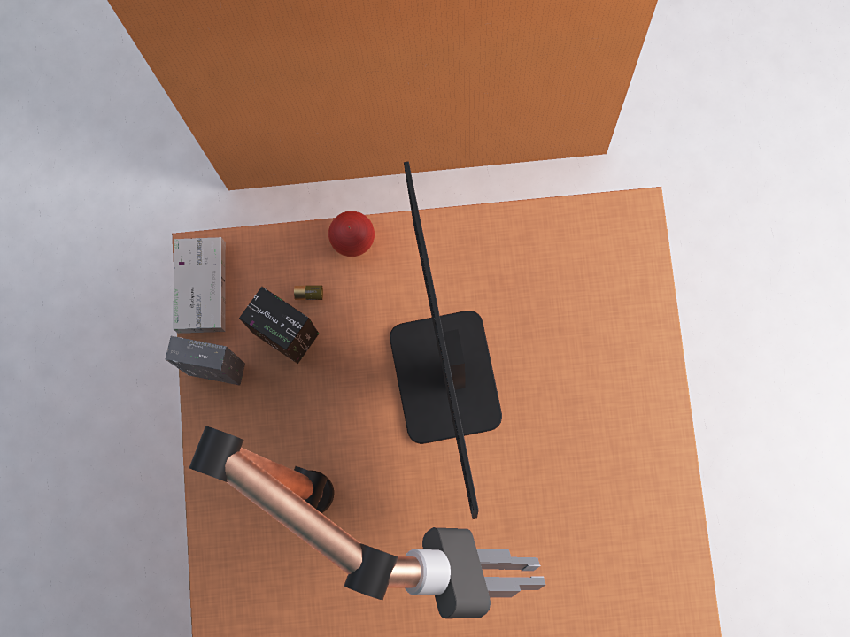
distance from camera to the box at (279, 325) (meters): 2.08
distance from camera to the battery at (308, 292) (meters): 2.22
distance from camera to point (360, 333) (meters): 2.22
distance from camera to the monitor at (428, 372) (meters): 2.20
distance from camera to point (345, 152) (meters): 2.82
